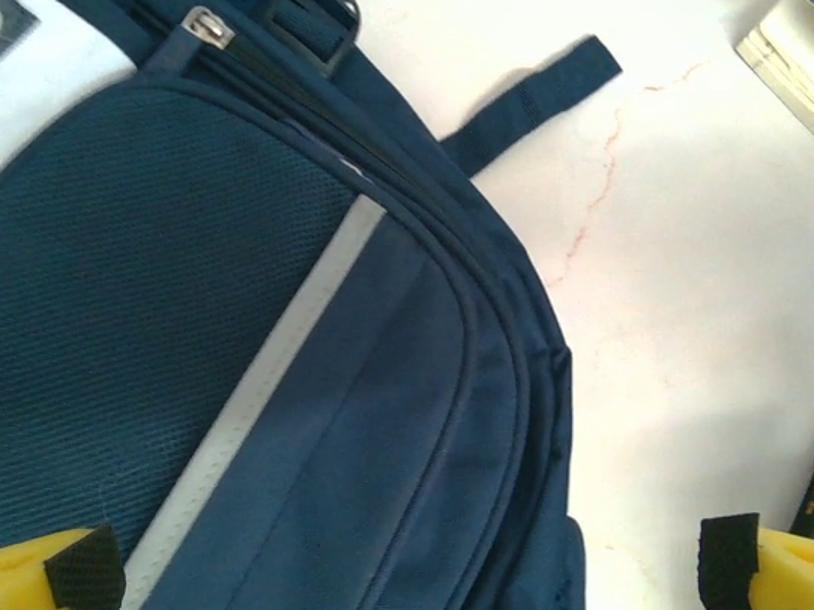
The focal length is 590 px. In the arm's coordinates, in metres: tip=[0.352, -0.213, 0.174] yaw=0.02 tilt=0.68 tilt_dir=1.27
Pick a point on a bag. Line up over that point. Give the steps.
Bag: pixel (236, 325)
Where the gripper would land: (338, 511)
Offset right in the image ≈ -0.031 m
Offset up in the image ≈ 0.055 m
Image right, in the arm's axes = (cos(yaw), sin(yaw)) = (cos(0.02), sin(0.02)) = (1.000, 0.020)
Image up, in the arm's axes = (-sin(yaw), cos(yaw)) = (-0.020, 1.000)
Move = offset right × image right + offset up × image up = -0.031 × (1.000, 0.020) + 0.055 × (-0.020, 1.000) = (-0.032, 0.054) m
Target = tip + move = (0.352, -0.213) + (-0.032, 0.054) = (0.320, -0.159) m
Distance to move = √((-0.032)² + 0.054²) = 0.063 m
Lined up before the move (within 0.02 m)? 0.063 ≥ 0.02, so no
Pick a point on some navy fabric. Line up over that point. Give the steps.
Navy fabric: pixel (553, 90)
Where the gripper would land: (338, 511)
Offset right in the image ≈ 0.112 m
Offset up in the image ≈ 0.191 m
Image right, in the arm's axes = (cos(yaw), sin(yaw)) = (cos(0.02), sin(0.02)) = (1.000, 0.020)
Image up, in the arm's axes = (-sin(yaw), cos(yaw)) = (-0.020, 1.000)
Move = offset right × image right + offset up × image up = 0.112 × (1.000, 0.020) + 0.191 × (-0.020, 1.000) = (0.108, 0.193) m
Target = tip + move = (0.352, -0.213) + (0.108, 0.193) = (0.460, -0.020) m
Distance to move = √(0.108² + 0.193²) = 0.221 m
Lined up before the move (within 0.02 m)? 0.221 ≥ 0.02, so no
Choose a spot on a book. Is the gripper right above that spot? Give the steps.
Book: pixel (813, 50)
Where the gripper would land: (338, 511)
Offset right in the image ≈ 0.257 m
Offset up in the image ≈ 0.225 m
Image right, in the arm's axes = (cos(yaw), sin(yaw)) = (cos(0.02), sin(0.02)) = (1.000, 0.020)
Image up, in the arm's axes = (-sin(yaw), cos(yaw)) = (-0.020, 1.000)
Move = offset right × image right + offset up × image up = 0.257 × (1.000, 0.020) + 0.225 × (-0.020, 1.000) = (0.253, 0.230) m
Target = tip + move = (0.352, -0.213) + (0.253, 0.230) = (0.605, 0.017) m
Distance to move = √(0.253² + 0.230²) = 0.342 m
Lined up (within 0.02 m)? 0.342 ≥ 0.02, so no
